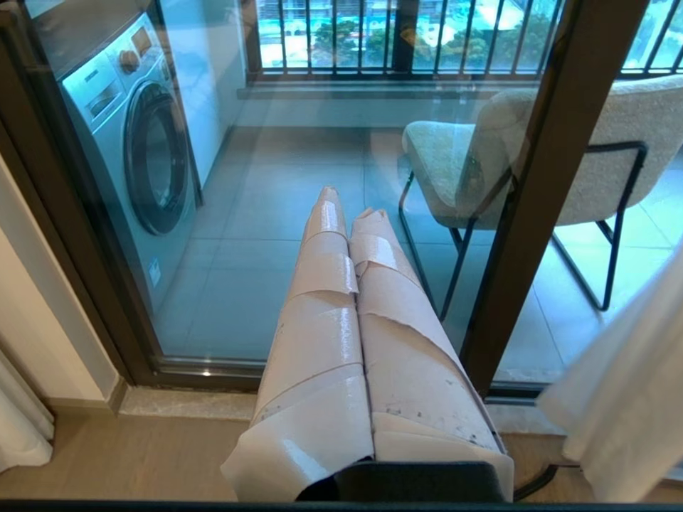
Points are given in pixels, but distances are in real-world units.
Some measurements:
**Question:** Determine the distance from the spot at (657, 304) to the spot at (100, 444).
**Answer:** About 142.9 centimeters

**Question:** Does the spot at (100, 444) lie farther from the camera than the spot at (657, 304)? Return a boolean.
**Answer:** True

**Question:** How far is the spot at (87, 348) from where the picture was taken?
**Answer:** About 115.7 centimeters

**Question:** camera to the spot at (504, 184) distance pls
**Answer:** About 89.3 centimeters

**Question:** distance from camera to the spot at (223, 207)?
**Answer:** About 96.1 centimeters

**Question:** Is the spot at (592, 160) nearer the camera than the spot at (662, 309), or is it the reverse?
**Answer:** The spot at (662, 309)

